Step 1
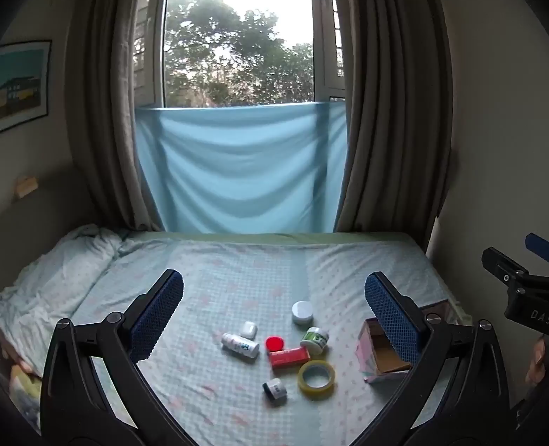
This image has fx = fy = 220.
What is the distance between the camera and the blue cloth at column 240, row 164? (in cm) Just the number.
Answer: 112.9
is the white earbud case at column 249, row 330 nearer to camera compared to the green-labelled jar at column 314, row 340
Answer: no
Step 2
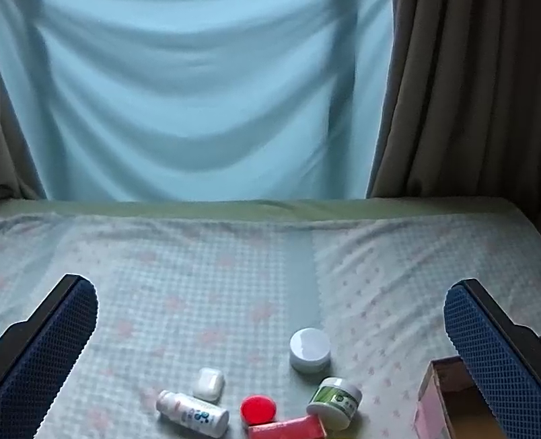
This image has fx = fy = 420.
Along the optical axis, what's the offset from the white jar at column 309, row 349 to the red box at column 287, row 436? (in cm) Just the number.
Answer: -12.6
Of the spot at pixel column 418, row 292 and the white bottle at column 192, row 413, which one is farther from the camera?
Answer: spot at pixel column 418, row 292
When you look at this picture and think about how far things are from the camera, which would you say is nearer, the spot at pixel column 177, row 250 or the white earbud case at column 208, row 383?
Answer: white earbud case at column 208, row 383
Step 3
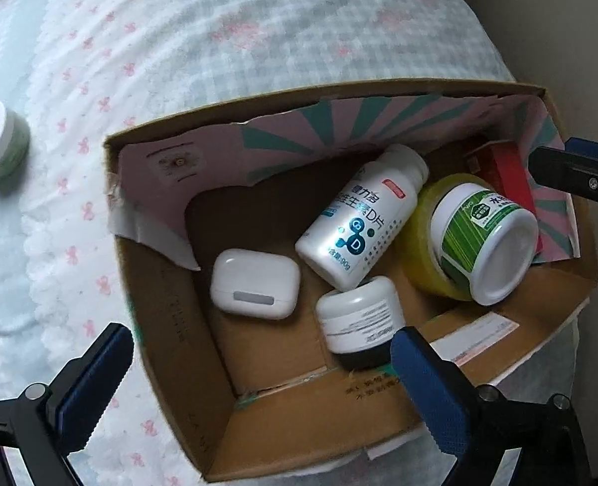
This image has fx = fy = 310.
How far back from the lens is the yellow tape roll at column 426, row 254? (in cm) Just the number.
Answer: 20.0
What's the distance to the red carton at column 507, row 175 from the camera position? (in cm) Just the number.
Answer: 21.3
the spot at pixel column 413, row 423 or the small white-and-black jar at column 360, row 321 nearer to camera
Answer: spot at pixel column 413, row 423
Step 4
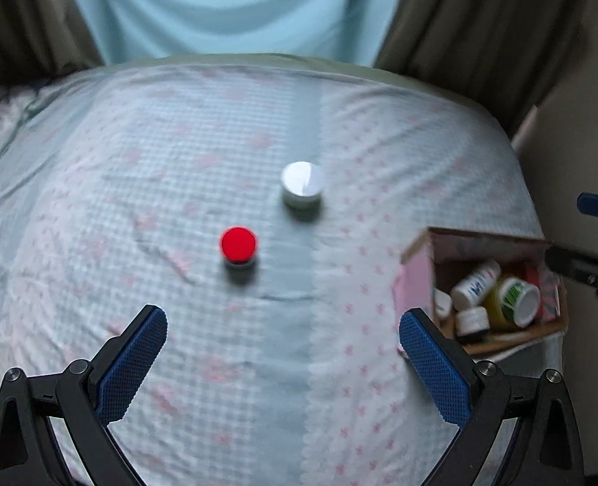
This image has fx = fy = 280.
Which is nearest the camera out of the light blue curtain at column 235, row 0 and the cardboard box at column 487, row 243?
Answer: cardboard box
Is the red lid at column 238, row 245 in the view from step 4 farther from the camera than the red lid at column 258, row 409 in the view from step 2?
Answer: no
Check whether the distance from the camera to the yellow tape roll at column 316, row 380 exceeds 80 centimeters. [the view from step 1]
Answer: no
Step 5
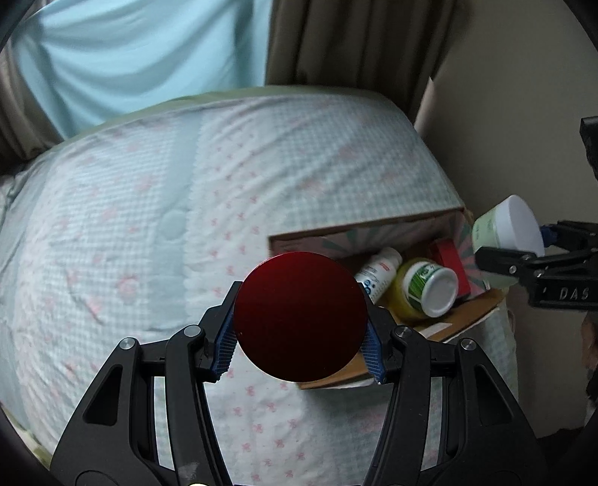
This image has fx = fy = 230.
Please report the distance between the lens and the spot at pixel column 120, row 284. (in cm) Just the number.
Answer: 31.2
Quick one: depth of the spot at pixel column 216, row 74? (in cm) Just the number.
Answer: 69.2
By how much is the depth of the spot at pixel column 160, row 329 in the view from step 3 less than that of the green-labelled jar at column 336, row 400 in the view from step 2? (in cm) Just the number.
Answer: 42.7
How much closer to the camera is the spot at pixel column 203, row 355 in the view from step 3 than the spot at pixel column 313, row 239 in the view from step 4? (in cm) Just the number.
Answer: 26.2
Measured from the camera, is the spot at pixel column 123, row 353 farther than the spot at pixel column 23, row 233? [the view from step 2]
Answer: no
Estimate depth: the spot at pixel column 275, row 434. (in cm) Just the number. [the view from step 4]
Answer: 30.5
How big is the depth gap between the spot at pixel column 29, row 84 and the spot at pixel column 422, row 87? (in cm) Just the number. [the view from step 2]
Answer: 18.2
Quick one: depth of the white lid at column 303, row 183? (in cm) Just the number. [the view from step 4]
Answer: 42.7
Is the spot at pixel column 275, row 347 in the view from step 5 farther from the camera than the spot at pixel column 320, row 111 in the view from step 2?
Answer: no
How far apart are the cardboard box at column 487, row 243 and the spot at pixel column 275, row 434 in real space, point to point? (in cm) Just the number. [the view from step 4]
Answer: 41.8
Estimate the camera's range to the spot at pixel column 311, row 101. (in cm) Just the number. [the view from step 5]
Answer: 54.4
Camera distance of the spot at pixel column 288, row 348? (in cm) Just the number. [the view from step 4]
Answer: 36.2
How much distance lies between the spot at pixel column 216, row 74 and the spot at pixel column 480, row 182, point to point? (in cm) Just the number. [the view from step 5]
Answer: 100.4
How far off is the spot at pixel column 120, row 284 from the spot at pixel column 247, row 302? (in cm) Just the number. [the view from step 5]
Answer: 37.4
